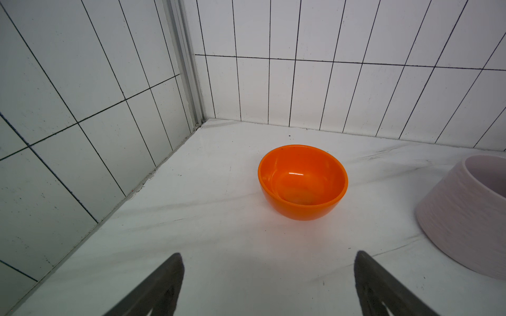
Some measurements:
1. distance gripper fingertips→the orange bowl located at (302, 182)?
About 7.4 inches
2. how much distance between gripper fingers and the pale mauve mug located at (465, 213)
About 8.8 inches
